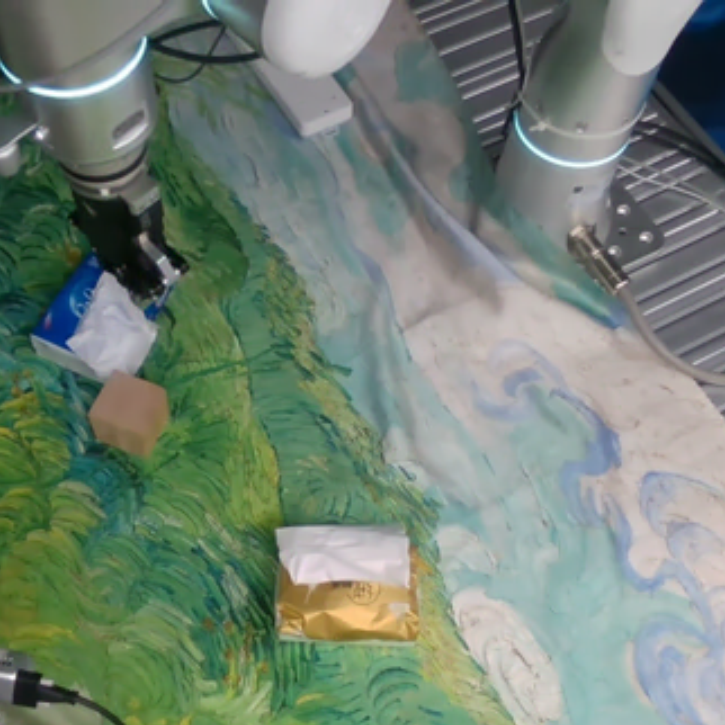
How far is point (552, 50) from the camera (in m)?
0.996
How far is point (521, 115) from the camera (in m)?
1.088
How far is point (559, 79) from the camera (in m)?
1.002
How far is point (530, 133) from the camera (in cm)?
108.0
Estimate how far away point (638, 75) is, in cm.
97.7
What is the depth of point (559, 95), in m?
1.014
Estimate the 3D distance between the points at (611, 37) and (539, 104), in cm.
12.9
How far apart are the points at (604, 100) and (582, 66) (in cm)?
4.4
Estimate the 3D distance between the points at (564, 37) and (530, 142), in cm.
13.5
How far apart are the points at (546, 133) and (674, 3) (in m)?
0.190
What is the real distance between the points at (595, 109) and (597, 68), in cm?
5.1
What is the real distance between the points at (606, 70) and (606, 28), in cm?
5.6
